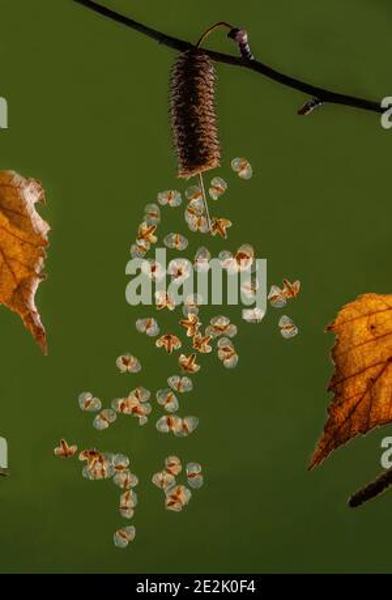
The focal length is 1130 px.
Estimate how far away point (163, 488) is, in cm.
30.8
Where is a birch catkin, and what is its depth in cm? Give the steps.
Location: (194, 114)
Edges: (191, 49), (196, 174)
Span in pixels = √((196 − 191)² + (174 − 49)²) = 125 px
True span ≈ 2.3 cm
Depth = focal length × true span ÷ span in pixels = 1130 × 2.3 ÷ 125 = 20.8 cm
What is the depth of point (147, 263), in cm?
29.6
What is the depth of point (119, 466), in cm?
30.3
